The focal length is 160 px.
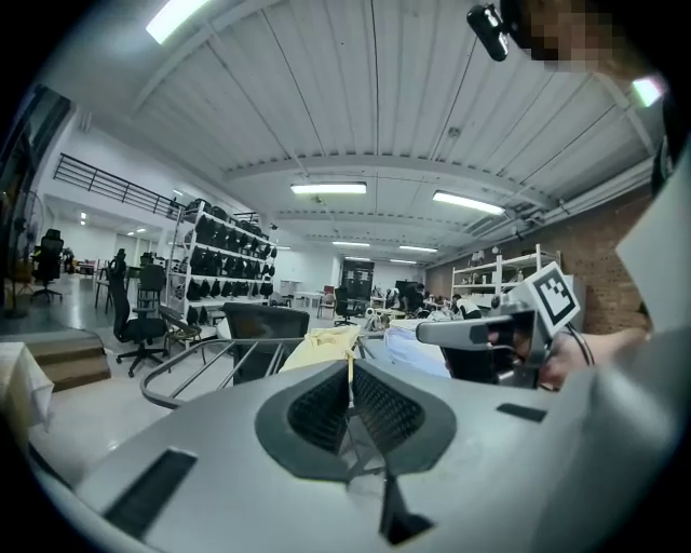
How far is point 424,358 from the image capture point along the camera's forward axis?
1.654 feet

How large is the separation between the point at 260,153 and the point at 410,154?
219.1 centimetres

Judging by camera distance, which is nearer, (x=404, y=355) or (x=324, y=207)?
(x=404, y=355)

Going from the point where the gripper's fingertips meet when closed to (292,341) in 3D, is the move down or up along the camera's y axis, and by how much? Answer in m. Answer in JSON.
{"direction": "down", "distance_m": 0.232}

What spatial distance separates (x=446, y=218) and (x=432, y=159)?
206.6 cm

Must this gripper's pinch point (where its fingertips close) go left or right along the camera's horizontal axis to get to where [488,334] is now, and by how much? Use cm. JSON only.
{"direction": "right", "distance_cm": 14.1}

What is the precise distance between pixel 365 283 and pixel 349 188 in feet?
12.326

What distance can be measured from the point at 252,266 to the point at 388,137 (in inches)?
121.06

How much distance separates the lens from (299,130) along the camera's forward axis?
155.4cm

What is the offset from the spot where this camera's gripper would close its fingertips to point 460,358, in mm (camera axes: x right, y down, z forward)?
(131, 47, 57)

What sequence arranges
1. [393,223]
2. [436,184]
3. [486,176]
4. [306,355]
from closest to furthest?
[306,355] → [486,176] → [436,184] → [393,223]

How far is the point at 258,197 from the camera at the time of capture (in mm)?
3261

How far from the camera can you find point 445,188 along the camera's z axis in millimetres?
2350

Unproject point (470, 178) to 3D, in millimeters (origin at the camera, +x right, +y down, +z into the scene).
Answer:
(1673, -1367, 1726)

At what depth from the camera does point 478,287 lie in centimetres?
348.9

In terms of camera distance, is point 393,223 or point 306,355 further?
point 393,223

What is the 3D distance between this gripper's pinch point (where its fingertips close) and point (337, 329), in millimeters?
642

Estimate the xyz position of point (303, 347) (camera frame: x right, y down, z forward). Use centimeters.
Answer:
(-15.6, 24.4, 53.3)

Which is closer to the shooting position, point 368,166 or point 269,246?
point 368,166

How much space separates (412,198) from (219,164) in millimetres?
3637

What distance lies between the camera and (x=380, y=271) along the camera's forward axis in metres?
5.630

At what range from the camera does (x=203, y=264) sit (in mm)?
1820

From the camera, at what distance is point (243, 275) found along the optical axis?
9.017ft

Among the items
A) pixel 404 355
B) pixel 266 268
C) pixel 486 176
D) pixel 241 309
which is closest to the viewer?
pixel 404 355

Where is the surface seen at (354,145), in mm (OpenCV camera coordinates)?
(79, -1745, 1792)

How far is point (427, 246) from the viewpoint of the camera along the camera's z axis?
461.3 cm

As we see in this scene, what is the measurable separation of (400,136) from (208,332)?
12.334 feet
